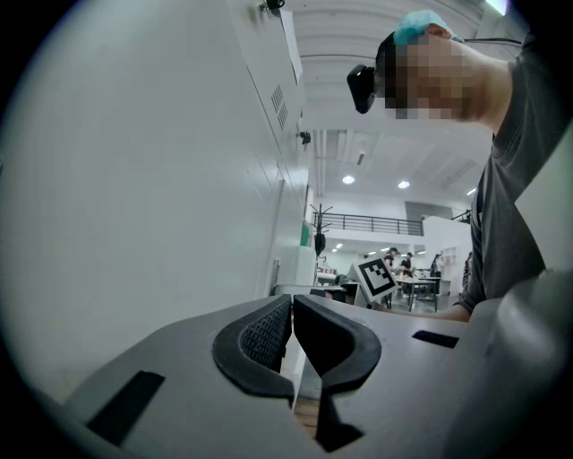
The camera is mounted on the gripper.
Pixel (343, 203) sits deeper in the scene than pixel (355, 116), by 467.1 cm.
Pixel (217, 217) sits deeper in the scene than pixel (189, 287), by 2.4 cm.
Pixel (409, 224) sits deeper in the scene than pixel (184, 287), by 472.2 cm.
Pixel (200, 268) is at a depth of 8.4 cm.
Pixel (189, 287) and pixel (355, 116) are 198.5 cm apart.
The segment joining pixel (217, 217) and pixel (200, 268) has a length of 4.0 cm.
